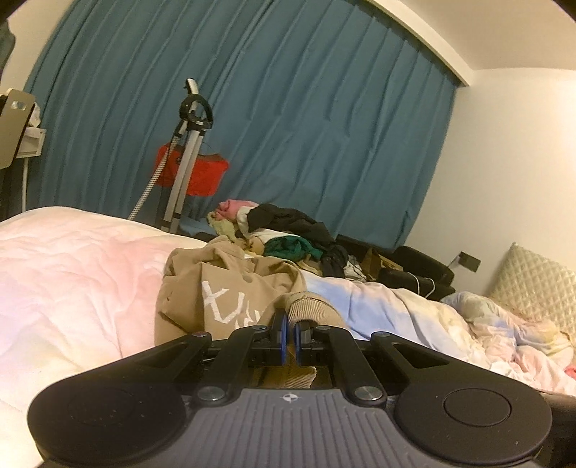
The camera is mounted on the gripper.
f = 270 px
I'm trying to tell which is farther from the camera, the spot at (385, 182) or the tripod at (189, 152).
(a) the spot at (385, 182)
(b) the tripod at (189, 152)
(a) the spot at (385, 182)
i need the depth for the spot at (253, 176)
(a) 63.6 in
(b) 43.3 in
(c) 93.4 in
(a) 63.6 in
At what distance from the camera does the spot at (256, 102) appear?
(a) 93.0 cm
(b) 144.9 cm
(b) 144.9 cm
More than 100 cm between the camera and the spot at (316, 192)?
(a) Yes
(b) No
(a) Yes
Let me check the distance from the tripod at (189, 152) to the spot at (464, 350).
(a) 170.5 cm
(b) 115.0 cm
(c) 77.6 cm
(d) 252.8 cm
(b) 115.0 cm
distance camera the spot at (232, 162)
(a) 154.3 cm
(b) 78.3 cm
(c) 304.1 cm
(a) 154.3 cm
